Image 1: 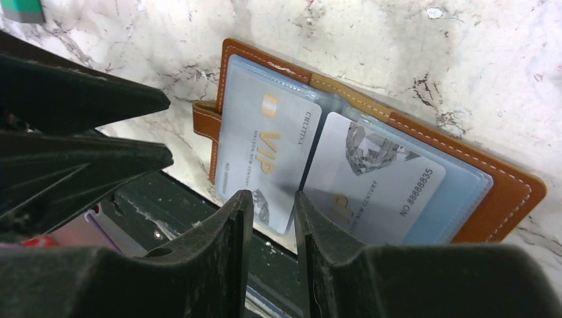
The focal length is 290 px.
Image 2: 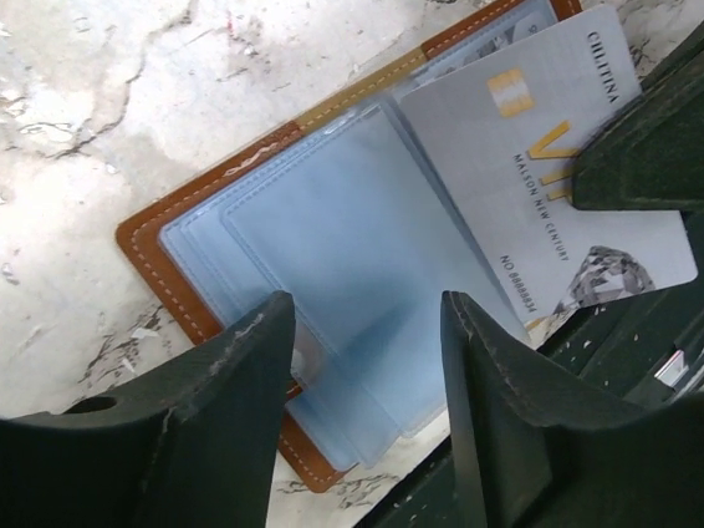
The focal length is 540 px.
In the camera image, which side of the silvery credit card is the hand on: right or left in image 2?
Left.
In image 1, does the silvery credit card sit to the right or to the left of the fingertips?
Right.
